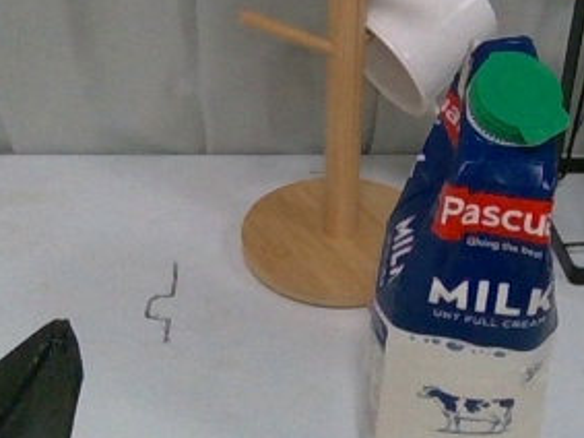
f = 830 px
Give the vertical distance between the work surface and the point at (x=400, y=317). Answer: 11.8 cm
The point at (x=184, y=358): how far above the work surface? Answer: 0.0 cm
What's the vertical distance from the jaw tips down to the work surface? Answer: 25.5 cm
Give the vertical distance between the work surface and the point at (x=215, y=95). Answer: 6.3 cm
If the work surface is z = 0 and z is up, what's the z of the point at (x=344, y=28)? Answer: 15.6 cm
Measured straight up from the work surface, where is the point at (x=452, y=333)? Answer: 11.7 cm
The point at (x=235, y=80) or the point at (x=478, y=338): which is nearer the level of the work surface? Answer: The point at (x=235, y=80)
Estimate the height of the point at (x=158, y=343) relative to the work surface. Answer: 0.0 cm
